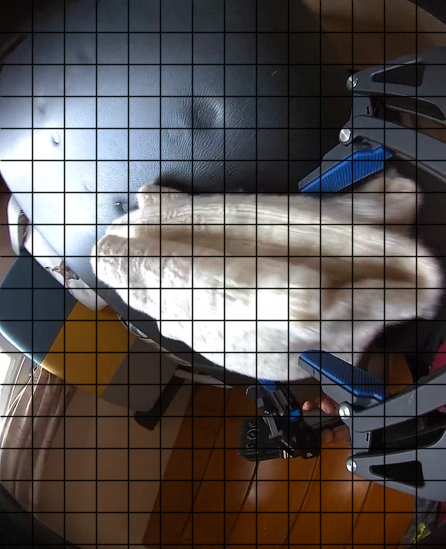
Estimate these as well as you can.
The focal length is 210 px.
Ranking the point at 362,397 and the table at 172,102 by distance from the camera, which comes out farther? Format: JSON {"answer": "table at 172,102"}
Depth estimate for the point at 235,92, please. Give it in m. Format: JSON {"answer_m": 0.090}
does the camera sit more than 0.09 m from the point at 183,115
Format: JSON {"answer": true}
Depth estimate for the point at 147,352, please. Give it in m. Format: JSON {"answer_m": 1.126}
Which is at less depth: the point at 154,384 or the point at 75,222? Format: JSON {"answer": "point at 75,222"}
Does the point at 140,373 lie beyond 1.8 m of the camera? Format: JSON {"answer": false}
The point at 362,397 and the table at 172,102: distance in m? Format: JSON {"answer_m": 0.192}
